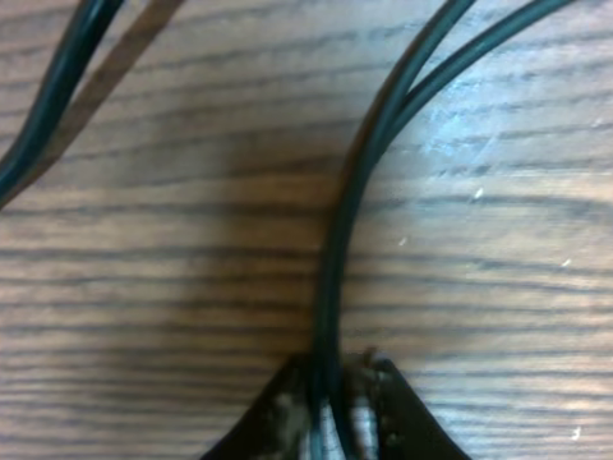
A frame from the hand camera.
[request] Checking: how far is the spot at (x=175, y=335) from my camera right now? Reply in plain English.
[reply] From where the picture was taken, the spot at (x=175, y=335) is about 9.8 centimeters away.
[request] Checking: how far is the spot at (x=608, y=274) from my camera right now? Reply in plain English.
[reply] From where the picture was taken, the spot at (x=608, y=274) is about 8.8 centimeters away.
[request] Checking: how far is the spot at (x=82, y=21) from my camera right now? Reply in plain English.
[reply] From where the picture was taken, the spot at (x=82, y=21) is about 8.7 centimeters away.
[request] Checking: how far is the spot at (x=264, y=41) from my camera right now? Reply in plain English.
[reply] From where the picture was taken, the spot at (x=264, y=41) is about 8.6 centimeters away.
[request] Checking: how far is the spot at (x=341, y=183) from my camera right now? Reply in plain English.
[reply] From where the picture was taken, the spot at (x=341, y=183) is about 8.9 centimeters away.
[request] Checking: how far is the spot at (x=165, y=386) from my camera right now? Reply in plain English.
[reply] From where the picture was taken, the spot at (x=165, y=386) is about 10.0 centimeters away.
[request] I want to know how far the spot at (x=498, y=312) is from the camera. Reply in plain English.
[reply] The distance from the camera to the spot at (x=498, y=312) is 9.1 centimeters.
